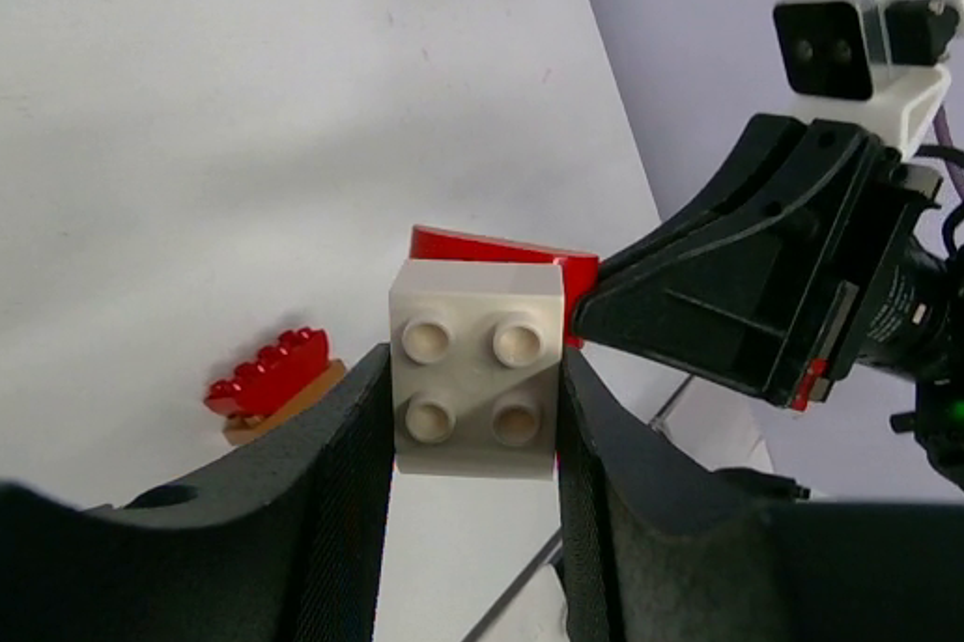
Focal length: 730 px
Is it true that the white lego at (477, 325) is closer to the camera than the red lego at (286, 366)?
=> Yes.
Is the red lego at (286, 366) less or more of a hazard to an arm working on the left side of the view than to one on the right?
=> More.
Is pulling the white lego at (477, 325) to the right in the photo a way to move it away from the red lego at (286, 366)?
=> Yes.
